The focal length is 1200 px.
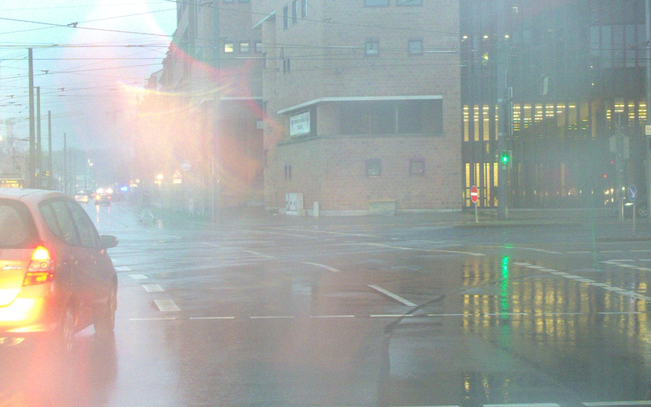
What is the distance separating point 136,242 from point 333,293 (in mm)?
59033

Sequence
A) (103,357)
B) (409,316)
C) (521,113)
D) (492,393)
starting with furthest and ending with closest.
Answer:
(521,113) → (409,316) → (103,357) → (492,393)

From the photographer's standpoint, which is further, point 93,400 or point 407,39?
point 407,39

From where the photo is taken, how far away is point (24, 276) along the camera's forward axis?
9.40m

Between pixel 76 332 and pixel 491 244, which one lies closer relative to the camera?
pixel 76 332

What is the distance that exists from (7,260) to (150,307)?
117 centimetres

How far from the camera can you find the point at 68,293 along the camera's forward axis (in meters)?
9.52

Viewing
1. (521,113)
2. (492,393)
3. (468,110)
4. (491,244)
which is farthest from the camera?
(468,110)

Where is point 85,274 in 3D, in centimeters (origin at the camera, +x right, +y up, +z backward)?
(-190, -56, -952)

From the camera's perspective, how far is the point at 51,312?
31.1 ft

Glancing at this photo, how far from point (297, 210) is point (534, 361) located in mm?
63324

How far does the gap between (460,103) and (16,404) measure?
2294 inches

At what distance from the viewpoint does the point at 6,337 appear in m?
9.35

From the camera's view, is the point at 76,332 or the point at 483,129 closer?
the point at 76,332

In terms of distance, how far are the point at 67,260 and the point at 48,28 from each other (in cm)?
183

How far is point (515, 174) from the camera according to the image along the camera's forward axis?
58380 mm

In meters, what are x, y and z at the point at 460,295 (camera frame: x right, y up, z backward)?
(7.47, -5.02, -66.38)

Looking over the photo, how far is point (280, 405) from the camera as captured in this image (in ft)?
27.2

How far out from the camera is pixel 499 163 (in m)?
66.2

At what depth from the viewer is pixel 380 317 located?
14.1m

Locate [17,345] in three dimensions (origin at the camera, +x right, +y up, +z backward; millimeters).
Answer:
(-2415, -1108, -9436)

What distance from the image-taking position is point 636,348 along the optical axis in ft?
137

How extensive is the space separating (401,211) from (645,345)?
80.8ft
